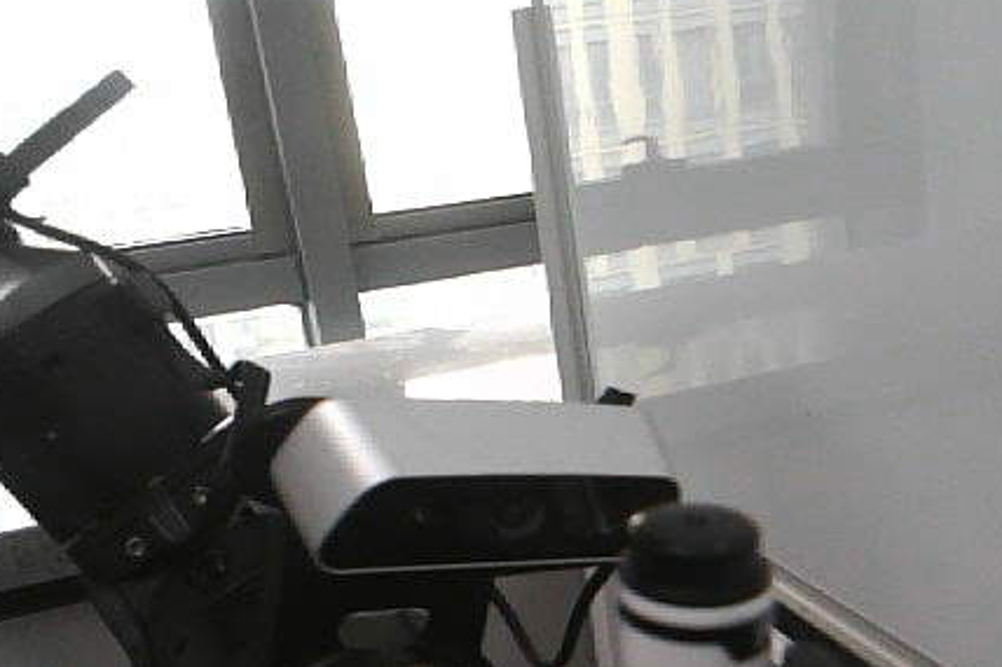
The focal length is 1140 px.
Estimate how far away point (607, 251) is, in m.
0.704
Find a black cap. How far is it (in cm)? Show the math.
Pixel: (691, 553)
Edge pixels: (626, 554), (757, 554)
Size in pixels = 757 - 626 = 131 px
Real size ≈ 1.2 cm
Depth = focal length · real size / size in pixels = 1140 · 1.2 / 131 = 10.4 cm
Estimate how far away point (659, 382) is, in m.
0.662
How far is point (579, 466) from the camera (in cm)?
21.0
